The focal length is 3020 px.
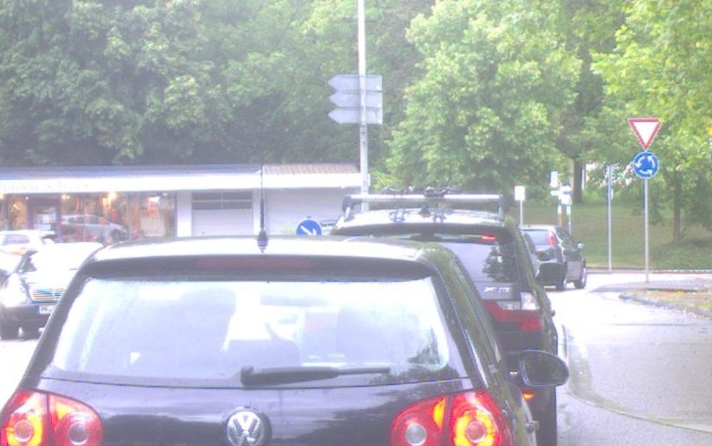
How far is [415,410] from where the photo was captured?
8442 mm

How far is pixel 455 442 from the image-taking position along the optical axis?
8473 millimetres

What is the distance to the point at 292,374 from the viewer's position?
892 cm

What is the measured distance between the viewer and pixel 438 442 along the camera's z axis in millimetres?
8677

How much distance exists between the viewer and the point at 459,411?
8.54 metres
